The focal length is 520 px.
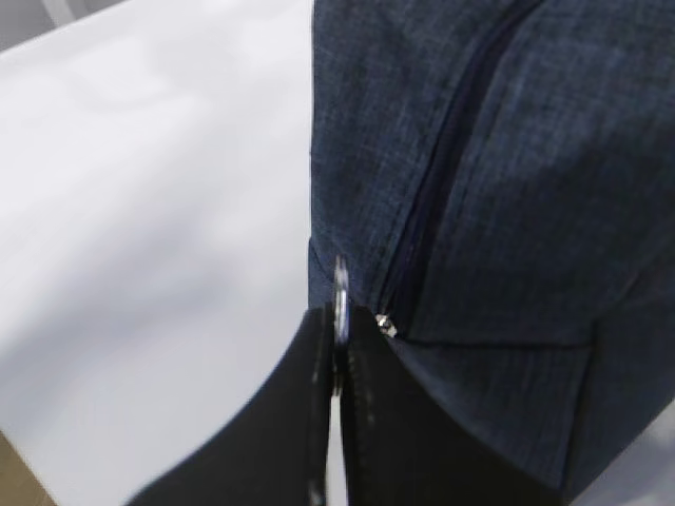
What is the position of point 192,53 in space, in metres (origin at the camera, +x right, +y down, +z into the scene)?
(-0.158, -0.193, 0.557)

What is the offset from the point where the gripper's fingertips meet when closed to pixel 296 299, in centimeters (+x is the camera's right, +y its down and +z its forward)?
(-2.2, 1.0, 15.9)

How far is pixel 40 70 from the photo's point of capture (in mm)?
585

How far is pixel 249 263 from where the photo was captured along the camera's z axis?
307 mm

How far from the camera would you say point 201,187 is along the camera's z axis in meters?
0.371

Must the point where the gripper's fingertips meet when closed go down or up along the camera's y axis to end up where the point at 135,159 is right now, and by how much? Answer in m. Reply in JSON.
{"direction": "up", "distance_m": 0.084}

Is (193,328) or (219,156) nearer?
(193,328)

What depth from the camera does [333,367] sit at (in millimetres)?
103

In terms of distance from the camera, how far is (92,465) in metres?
0.227

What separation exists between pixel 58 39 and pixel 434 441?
744 millimetres

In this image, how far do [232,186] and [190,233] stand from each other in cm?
5.0

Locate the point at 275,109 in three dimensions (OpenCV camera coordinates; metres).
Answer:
(-0.055, -0.106, 0.440)

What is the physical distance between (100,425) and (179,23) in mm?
527

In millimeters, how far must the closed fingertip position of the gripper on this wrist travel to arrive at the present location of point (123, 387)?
177

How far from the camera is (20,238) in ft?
1.171

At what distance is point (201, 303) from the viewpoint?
11.38 inches

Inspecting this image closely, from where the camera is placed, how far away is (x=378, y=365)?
0.296 feet

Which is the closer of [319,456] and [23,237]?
[319,456]

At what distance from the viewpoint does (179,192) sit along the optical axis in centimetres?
37.1

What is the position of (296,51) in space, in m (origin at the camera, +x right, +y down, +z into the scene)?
(-0.043, -0.184, 0.523)

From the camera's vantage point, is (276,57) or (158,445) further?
(276,57)

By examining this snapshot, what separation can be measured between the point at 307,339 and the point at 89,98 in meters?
0.496

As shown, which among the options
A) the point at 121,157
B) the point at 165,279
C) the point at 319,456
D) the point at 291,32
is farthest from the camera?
the point at 291,32

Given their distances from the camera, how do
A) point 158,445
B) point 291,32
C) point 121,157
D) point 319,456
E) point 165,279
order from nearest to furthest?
point 319,456
point 158,445
point 165,279
point 121,157
point 291,32

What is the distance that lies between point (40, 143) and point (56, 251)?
0.534ft

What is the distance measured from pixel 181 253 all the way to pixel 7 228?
0.476 feet

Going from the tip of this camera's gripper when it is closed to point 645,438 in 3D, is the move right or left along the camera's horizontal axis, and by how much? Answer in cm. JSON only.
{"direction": "right", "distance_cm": 11.9}
